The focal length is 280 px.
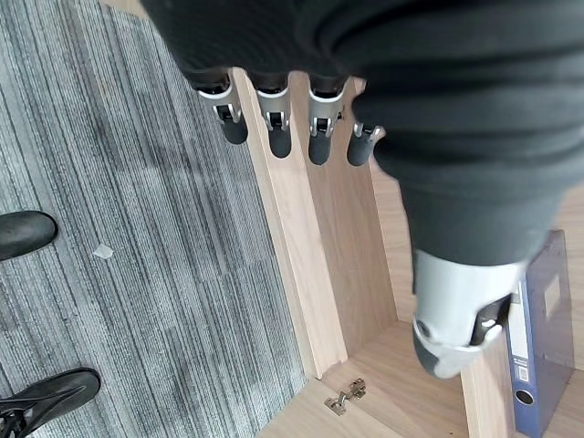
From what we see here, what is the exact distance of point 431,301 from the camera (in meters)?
0.080

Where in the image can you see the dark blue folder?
(534, 347)

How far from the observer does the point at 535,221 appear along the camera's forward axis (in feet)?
0.191

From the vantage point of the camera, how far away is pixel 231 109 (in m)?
0.142

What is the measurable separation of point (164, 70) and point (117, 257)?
0.385 m

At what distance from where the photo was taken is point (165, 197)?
0.581 metres

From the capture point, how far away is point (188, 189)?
609mm

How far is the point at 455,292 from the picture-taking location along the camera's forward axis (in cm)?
7.3

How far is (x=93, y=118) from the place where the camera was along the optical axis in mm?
511

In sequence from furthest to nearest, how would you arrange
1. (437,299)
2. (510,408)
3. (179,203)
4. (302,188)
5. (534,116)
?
(302,188) → (179,203) → (510,408) → (437,299) → (534,116)

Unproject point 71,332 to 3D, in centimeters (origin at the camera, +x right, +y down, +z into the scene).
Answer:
(-39.2, 16.9, 49.3)

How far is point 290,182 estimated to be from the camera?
0.684 m

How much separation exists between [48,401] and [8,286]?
0.641 feet

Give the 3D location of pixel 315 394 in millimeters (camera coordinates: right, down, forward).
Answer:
(41, 386, 690)

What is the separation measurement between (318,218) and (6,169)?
589 mm

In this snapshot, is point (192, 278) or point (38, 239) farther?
point (192, 278)

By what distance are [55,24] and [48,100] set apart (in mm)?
134

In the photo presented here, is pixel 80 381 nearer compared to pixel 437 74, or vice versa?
pixel 437 74
